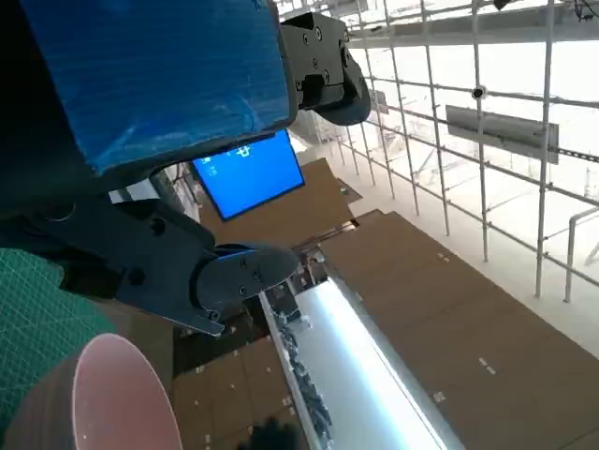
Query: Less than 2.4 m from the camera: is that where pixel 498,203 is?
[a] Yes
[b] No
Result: b
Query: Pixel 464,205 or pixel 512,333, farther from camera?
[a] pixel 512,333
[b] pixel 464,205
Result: b
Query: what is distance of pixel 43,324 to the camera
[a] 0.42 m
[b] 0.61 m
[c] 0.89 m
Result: a
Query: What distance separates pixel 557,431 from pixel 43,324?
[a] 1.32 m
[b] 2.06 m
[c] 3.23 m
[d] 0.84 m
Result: b
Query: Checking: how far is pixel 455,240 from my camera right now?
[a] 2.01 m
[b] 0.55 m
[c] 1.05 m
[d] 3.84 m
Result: d
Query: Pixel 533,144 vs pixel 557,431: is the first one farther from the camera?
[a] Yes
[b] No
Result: a
